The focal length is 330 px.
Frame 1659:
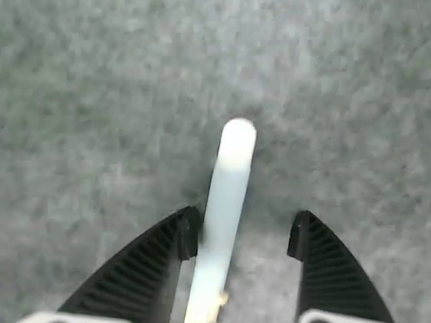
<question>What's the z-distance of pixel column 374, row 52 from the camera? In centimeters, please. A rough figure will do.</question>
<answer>The camera is separated from pixel column 374, row 52 by 11 centimeters.</answer>
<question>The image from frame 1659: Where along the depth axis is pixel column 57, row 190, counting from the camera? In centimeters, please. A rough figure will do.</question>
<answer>Seen from the camera, pixel column 57, row 190 lies at a depth of 13 centimeters.</answer>
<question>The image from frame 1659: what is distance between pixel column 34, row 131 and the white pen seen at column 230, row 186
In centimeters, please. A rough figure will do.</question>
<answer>The straight-line distance between pixel column 34, row 131 and the white pen seen at column 230, row 186 is 8 centimeters.</answer>
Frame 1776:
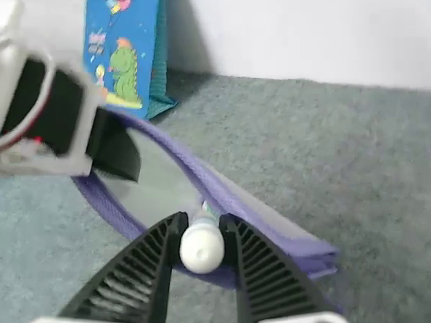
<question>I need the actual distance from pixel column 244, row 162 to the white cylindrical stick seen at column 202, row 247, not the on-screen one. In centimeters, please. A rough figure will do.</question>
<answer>The real-world distance between pixel column 244, row 162 and the white cylindrical stick seen at column 202, row 247 is approximately 31 centimeters.</answer>
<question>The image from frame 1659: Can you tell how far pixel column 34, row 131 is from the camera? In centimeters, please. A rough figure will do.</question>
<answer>Pixel column 34, row 131 sits 12 centimeters from the camera.</answer>
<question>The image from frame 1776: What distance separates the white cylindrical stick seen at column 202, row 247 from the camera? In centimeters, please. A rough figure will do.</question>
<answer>The range from the camera to the white cylindrical stick seen at column 202, row 247 is 11 centimeters.</answer>
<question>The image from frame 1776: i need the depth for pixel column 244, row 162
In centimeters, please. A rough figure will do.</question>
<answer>Pixel column 244, row 162 appears at a camera distance of 41 centimeters.</answer>
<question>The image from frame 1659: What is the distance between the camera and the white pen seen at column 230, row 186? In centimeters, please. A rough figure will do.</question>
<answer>The scene depth at the white pen seen at column 230, row 186 is 11 centimeters.</answer>
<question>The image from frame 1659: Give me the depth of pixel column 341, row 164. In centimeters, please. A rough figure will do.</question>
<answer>Measured from the camera, pixel column 341, row 164 is 12 centimeters away.</answer>
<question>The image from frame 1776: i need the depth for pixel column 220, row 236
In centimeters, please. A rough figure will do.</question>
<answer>The camera is separated from pixel column 220, row 236 by 11 centimeters.</answer>
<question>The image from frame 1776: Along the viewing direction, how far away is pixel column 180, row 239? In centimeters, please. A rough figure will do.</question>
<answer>The depth of pixel column 180, row 239 is 11 centimeters.</answer>
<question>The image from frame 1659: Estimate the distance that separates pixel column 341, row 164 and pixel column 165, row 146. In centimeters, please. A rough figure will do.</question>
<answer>Measured point to point, pixel column 341, row 164 and pixel column 165, row 146 are 7 centimeters apart.</answer>
